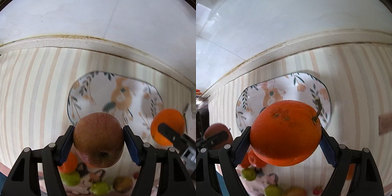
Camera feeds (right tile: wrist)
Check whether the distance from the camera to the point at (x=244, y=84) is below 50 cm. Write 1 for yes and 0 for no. 1
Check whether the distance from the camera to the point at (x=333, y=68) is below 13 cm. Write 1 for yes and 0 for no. 0
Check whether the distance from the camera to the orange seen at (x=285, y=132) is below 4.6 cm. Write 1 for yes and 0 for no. 0
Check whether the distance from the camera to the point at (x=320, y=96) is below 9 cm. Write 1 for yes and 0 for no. 0
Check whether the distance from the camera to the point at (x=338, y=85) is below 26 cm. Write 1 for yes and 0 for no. 1
